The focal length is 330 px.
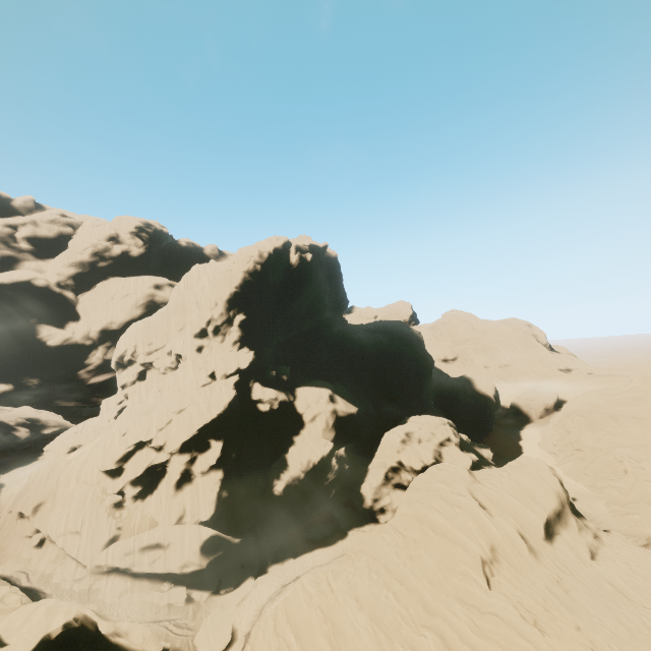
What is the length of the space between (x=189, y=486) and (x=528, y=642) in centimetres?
3512

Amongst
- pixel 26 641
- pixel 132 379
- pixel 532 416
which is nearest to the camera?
pixel 26 641

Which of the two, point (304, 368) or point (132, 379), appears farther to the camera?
point (132, 379)

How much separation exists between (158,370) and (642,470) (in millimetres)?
70681

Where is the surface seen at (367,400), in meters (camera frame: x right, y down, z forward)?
(7.31, 12.95, 56.38)

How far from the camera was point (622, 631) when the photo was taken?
1759 centimetres

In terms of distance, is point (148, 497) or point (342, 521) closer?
point (148, 497)

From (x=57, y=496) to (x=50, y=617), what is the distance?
26.7 m

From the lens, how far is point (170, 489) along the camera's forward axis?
38.7 metres

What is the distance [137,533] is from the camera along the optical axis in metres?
36.5

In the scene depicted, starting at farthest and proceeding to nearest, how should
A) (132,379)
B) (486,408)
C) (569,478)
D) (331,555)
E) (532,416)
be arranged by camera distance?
1. (532,416)
2. (486,408)
3. (132,379)
4. (569,478)
5. (331,555)

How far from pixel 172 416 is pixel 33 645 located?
1034 inches

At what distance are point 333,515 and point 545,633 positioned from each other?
32.1 metres

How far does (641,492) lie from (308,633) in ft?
135

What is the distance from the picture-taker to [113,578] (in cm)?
3431

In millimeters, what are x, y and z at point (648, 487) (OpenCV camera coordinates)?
(37393, 18785, 37688)

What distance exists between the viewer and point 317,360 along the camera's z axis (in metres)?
57.6

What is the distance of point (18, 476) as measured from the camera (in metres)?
51.6

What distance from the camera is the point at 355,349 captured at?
62875 millimetres

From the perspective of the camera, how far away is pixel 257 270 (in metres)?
50.4

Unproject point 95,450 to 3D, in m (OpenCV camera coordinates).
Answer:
(-33.71, 18.23, 47.62)

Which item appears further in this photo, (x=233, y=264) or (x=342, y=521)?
(x=233, y=264)

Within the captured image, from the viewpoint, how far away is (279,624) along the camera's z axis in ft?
83.6
